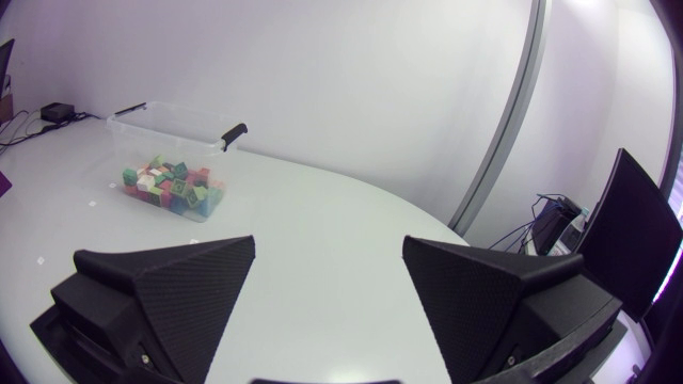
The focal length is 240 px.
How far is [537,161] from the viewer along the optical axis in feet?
2.809

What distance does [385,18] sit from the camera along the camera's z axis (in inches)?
24.66

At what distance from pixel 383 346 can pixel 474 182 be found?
1.859ft

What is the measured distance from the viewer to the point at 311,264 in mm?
433

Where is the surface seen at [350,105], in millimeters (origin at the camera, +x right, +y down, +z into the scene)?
(60, -241, 755)

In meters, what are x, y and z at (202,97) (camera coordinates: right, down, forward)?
(-0.434, -0.276, 0.699)

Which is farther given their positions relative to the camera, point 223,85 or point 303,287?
point 223,85

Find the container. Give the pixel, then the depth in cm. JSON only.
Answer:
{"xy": [160, 126], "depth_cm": 48.2}

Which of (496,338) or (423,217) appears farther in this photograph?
(423,217)

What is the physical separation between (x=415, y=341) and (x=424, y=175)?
0.666 metres

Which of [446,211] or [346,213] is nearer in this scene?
[346,213]

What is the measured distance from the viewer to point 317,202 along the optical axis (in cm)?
63.6

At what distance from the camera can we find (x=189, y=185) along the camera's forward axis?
38.3cm

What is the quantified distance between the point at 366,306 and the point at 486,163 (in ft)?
1.786

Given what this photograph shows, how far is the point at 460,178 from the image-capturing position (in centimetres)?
90.1

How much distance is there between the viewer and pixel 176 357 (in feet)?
0.137

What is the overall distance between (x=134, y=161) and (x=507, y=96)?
1.198 m

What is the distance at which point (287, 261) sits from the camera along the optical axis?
42.1 centimetres
